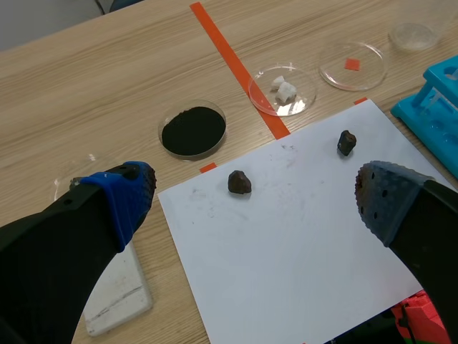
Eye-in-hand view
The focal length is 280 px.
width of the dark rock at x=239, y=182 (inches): 1.0
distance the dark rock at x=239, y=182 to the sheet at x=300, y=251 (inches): 3.9
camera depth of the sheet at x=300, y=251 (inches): 11.4
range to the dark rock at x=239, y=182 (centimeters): 31.3
